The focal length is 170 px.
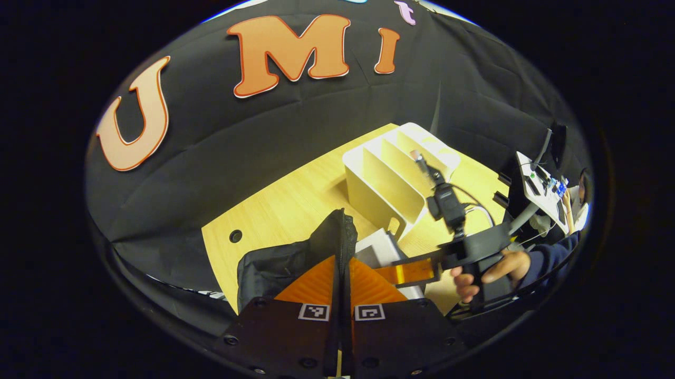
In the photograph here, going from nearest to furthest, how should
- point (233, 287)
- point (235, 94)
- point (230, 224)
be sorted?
point (235, 94) < point (233, 287) < point (230, 224)

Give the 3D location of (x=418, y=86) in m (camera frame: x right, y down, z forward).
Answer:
(0.384, -0.571, 0.571)

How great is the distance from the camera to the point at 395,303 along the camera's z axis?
6.4 centimetres

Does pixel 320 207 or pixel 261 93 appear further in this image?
pixel 320 207

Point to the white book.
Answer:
(377, 247)

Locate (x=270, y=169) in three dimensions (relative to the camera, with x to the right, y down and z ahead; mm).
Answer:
(-246, -95, 577)

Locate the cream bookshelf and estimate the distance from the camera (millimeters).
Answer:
(385, 179), 454 millimeters

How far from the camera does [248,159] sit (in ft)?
1.560

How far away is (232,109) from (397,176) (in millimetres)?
468

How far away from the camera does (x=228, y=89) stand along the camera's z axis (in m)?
0.264

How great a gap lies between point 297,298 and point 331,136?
0.675 m

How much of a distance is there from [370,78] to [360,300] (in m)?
0.745

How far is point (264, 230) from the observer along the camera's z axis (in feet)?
1.621

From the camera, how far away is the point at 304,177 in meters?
0.647

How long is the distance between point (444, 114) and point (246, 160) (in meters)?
1.104

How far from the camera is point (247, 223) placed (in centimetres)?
51.3

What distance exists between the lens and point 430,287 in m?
0.339

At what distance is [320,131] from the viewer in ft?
1.964

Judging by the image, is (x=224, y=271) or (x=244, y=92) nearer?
(x=244, y=92)
